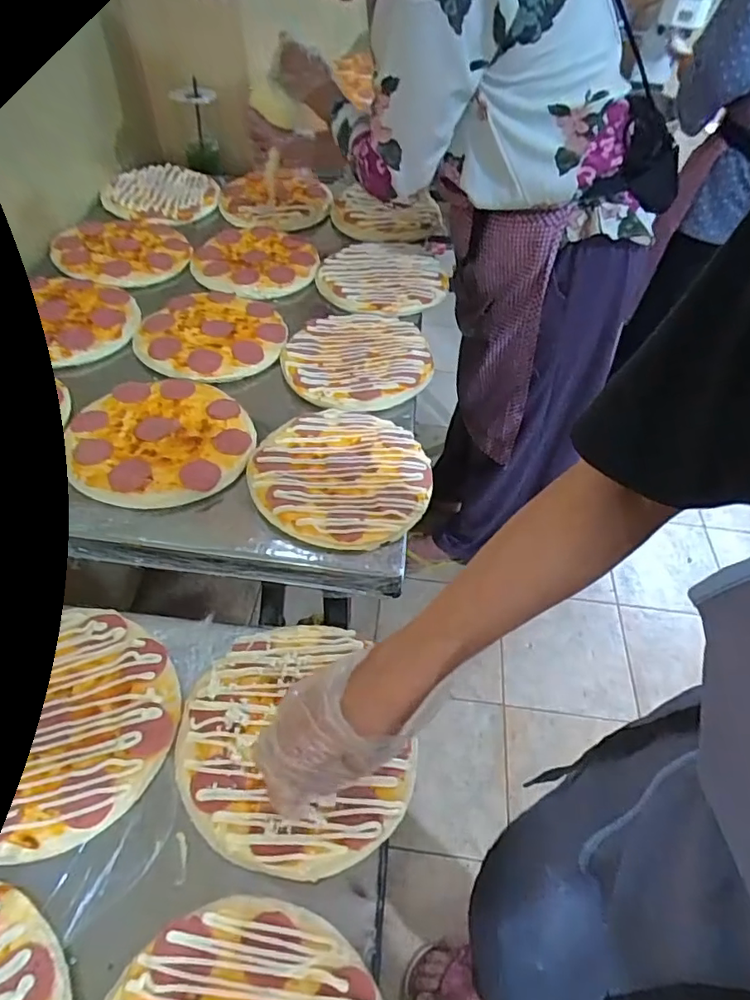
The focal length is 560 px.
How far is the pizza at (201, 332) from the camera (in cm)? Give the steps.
Opposite edges: (139, 326), (283, 348)
Physical size ~ 20.1 cm
Size in pixels = sqrt((283 - 139)**2 + (348 - 326)**2) = 146 px
Distance = focal length * physical size / size in pixels = 560 * 20.1 / 146 = 77.1 cm
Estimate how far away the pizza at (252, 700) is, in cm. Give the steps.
Opposite edges: (298, 625), (298, 882)
Physical size ~ 21.8 cm
Size in pixels = 882 - 625 = 257 px
Distance = focal length * physical size / size in pixels = 560 * 21.8 / 257 = 47.5 cm
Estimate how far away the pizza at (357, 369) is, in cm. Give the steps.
Opposite edges: (279, 365), (434, 365)
Physical size ~ 20.5 cm
Size in pixels = 434 - 279 = 155 px
Distance = focal length * physical size / size in pixels = 560 * 20.5 / 155 = 74.1 cm
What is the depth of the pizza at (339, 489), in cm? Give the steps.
Opposite edges: (246, 480), (432, 480)
Physical size ~ 20.5 cm
Size in pixels = 432 - 246 = 186 px
Distance = focal length * physical size / size in pixels = 560 * 20.5 / 186 = 61.7 cm
